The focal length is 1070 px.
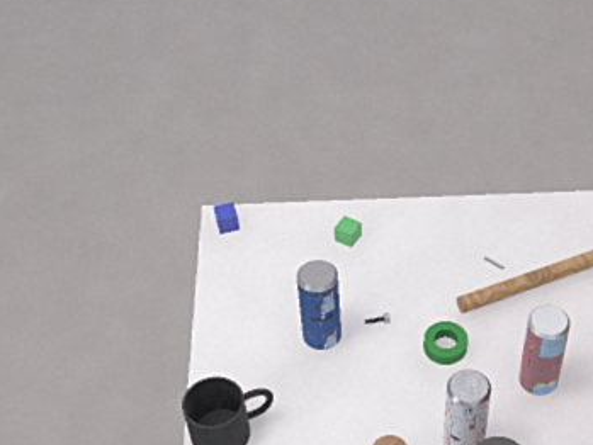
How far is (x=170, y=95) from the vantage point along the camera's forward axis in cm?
285.3

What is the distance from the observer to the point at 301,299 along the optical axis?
1377mm

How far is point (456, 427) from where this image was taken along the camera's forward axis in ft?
4.12

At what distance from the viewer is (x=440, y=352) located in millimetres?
1405

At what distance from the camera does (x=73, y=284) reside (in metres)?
2.44

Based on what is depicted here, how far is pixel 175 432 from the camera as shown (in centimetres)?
216.4

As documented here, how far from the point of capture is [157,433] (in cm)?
216.4

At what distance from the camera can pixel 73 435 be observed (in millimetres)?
2177

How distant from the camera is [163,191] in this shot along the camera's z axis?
262.1cm
